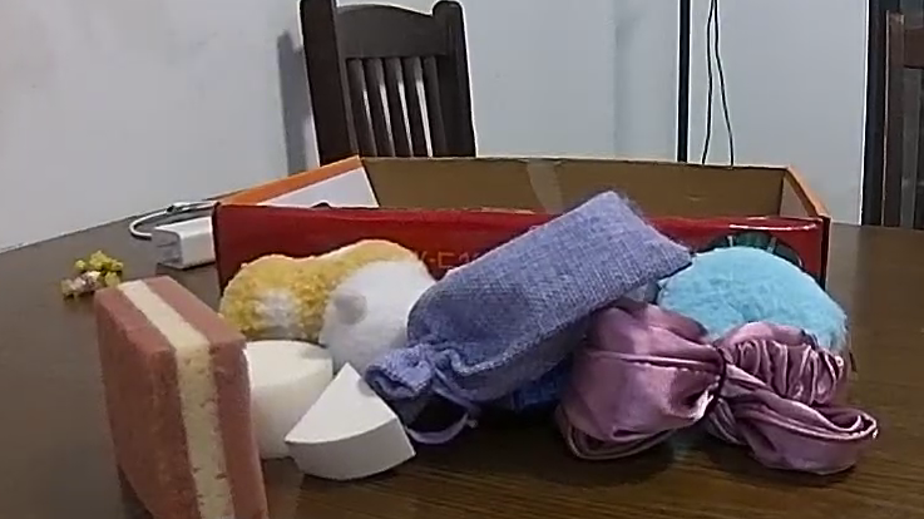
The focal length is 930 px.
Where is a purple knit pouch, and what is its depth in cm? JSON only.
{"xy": [515, 310], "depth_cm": 32.7}
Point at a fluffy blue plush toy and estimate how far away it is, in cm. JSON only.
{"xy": [731, 287], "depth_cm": 41.0}
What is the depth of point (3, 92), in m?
0.707
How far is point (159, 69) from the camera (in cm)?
89.0
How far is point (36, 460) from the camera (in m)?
0.330
